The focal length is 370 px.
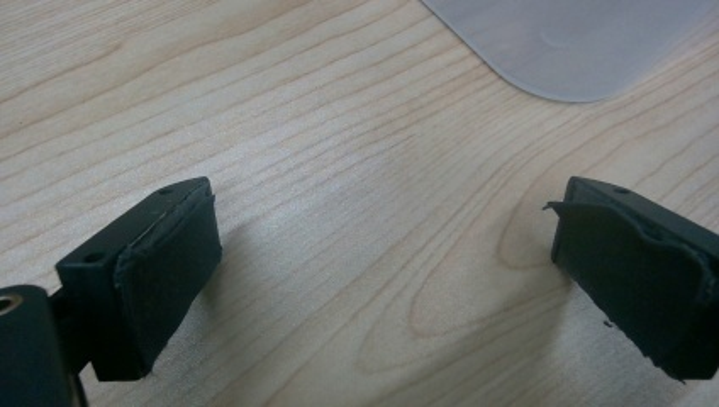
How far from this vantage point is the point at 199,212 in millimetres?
79

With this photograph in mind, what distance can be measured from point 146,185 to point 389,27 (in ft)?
0.312

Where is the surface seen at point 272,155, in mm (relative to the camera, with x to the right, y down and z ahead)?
(-26, -15, 111)

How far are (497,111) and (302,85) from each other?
0.208 ft

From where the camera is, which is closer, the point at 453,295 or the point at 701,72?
the point at 453,295

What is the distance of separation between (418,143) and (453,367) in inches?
2.47

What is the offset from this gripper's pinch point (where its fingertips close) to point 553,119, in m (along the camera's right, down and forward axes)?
(0.052, -0.029, 0.005)

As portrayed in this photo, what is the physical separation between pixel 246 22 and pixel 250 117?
0.134ft

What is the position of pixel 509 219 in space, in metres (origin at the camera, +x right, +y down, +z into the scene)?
(0.042, 0.004, 0.103)

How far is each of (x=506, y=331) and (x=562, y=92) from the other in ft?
0.260

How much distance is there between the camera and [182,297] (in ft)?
0.239

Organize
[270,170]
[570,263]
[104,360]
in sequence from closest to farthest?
1. [104,360]
2. [570,263]
3. [270,170]

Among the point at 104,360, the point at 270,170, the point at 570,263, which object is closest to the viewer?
the point at 104,360

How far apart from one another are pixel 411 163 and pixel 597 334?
0.216 feet

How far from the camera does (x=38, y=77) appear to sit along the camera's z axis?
0.397 feet

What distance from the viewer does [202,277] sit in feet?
0.264

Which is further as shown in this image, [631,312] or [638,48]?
[638,48]

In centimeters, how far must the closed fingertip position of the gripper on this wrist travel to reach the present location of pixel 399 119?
2.9

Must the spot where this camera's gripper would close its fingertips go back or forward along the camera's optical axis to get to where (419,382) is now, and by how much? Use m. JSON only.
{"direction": "back", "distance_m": 0.024}

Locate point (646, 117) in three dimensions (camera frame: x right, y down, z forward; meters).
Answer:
(0.092, -0.028, 0.117)

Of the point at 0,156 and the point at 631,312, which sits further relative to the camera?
the point at 0,156

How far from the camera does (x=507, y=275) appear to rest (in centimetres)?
9.8

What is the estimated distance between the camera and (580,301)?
9.5 cm

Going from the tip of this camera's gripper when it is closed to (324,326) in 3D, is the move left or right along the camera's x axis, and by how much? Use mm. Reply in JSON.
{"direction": "left", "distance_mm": 19}

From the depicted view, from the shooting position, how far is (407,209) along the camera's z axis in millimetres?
104

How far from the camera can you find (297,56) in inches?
4.91

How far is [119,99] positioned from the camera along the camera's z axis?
4.64 inches
